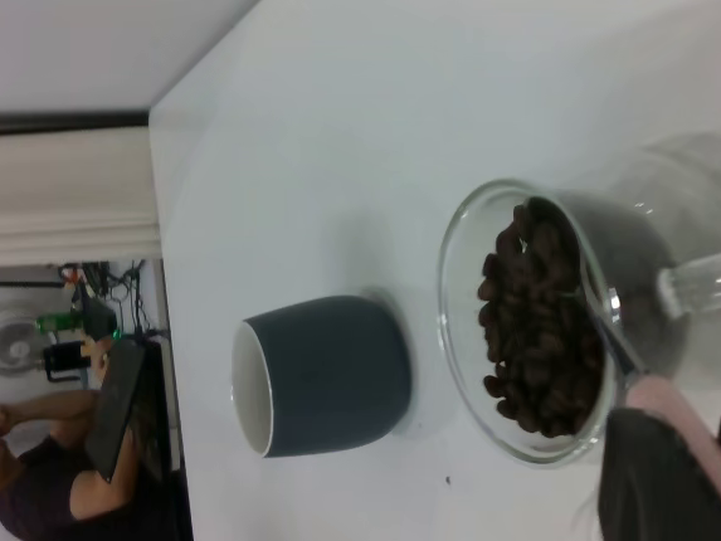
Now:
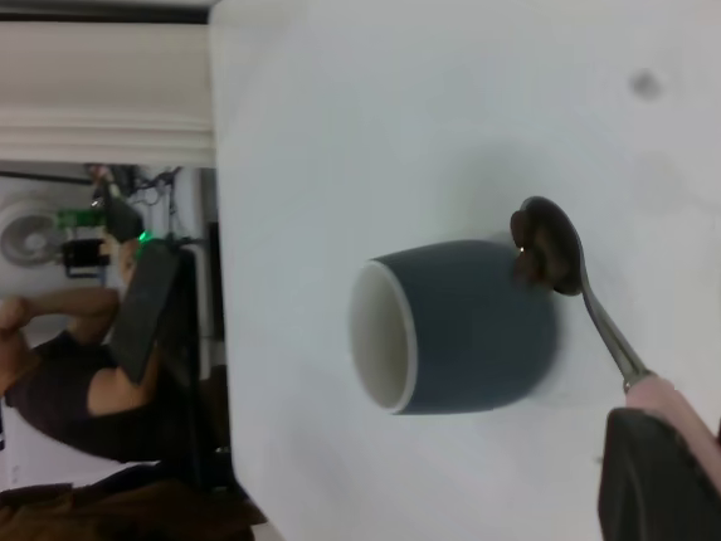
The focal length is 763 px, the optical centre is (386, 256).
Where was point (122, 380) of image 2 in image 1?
[101, 481]
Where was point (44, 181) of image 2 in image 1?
[26, 289]
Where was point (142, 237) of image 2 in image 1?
[115, 334]
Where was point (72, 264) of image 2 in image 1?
[53, 369]
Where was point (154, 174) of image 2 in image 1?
[122, 271]
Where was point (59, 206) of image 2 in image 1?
[41, 312]
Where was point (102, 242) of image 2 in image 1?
[82, 344]
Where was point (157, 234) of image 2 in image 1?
[127, 329]
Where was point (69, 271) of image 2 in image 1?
[51, 375]
